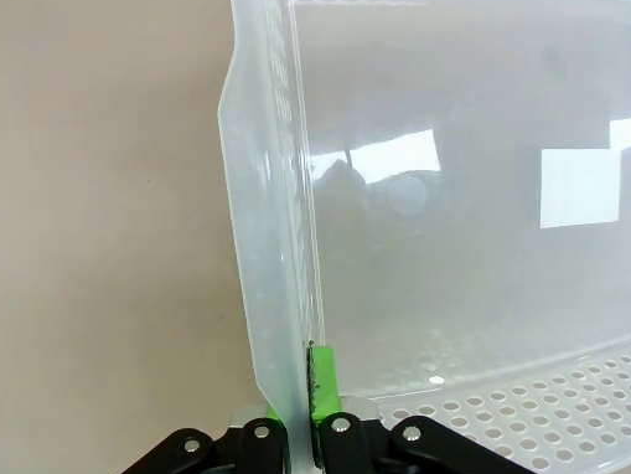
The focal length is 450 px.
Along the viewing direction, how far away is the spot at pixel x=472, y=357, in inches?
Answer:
8.4 inches.
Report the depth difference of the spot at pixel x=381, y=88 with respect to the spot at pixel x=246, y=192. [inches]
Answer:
3.3 inches.
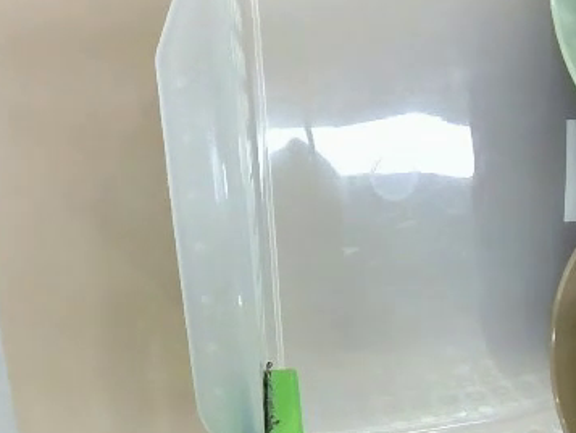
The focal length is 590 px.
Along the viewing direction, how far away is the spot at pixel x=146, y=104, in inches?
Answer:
8.0 inches.
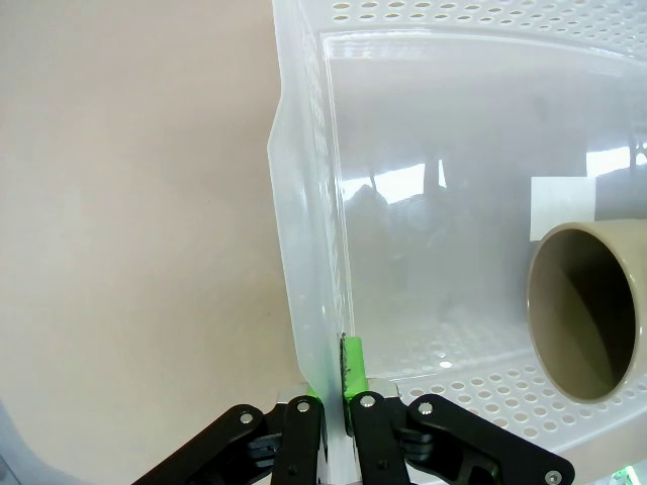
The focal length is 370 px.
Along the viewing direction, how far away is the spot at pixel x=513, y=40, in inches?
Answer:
6.1 inches.
